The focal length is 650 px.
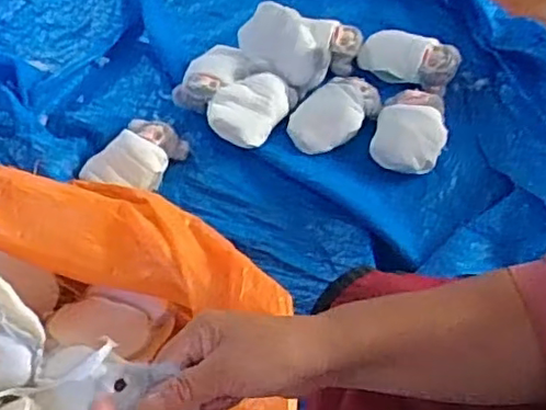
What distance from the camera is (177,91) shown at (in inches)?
47.87

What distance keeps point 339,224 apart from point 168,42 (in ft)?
1.911

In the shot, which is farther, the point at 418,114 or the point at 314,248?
the point at 418,114

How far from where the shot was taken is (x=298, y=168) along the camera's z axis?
3.670ft

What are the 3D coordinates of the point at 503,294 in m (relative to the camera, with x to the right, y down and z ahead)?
(0.161, 0.062, 0.456)

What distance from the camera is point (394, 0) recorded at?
1355 mm

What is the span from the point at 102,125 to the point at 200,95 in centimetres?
19.0

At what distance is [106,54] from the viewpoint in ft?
4.305

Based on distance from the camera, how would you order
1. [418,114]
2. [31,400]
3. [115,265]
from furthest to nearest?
[418,114] → [115,265] → [31,400]

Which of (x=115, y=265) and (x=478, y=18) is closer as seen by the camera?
(x=115, y=265)

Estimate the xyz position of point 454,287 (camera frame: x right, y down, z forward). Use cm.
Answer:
(12.9, 5.9, 46.5)

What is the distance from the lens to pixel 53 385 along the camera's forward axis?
77.1 centimetres

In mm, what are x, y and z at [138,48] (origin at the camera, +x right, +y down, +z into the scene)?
(-271, -315, 1333)

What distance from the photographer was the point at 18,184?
0.798 m

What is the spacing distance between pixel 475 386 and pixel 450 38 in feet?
3.174

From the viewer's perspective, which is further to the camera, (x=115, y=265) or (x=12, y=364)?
(x=115, y=265)

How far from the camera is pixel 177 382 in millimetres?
397

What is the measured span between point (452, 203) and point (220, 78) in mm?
466

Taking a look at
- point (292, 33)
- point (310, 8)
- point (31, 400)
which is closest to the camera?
point (31, 400)

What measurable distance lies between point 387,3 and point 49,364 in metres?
0.975

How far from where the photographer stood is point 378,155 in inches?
42.89

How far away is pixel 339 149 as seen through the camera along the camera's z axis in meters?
1.137

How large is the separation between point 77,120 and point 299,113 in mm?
413
